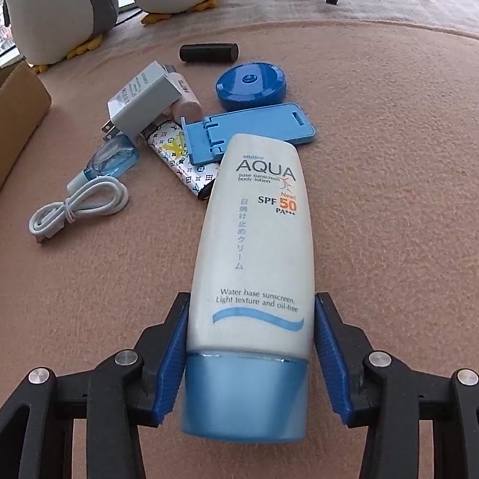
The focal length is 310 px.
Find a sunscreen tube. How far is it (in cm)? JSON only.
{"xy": [251, 296], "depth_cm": 10.0}
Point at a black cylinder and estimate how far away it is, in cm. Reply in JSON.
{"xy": [196, 53], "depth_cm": 23.4}
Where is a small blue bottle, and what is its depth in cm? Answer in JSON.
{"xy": [117, 155], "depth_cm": 18.1}
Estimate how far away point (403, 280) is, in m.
0.130
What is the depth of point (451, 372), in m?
0.104
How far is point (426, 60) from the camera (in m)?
0.210
